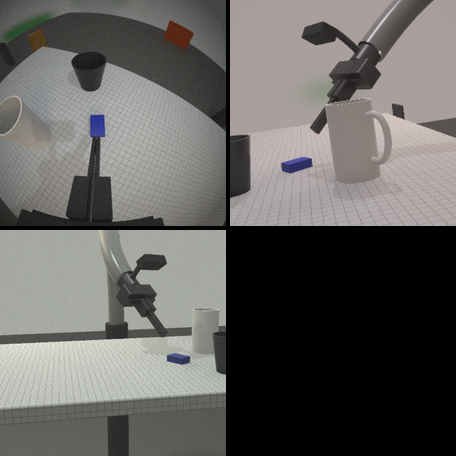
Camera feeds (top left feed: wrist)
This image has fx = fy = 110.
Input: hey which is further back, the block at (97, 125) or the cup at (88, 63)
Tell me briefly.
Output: That's the cup.
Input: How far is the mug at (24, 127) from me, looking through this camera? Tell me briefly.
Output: 11.8 cm or so.
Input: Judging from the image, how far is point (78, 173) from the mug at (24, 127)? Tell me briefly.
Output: Around 13.4 cm, point to point.
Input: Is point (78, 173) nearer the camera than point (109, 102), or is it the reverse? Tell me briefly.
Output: The closer one is point (78, 173).
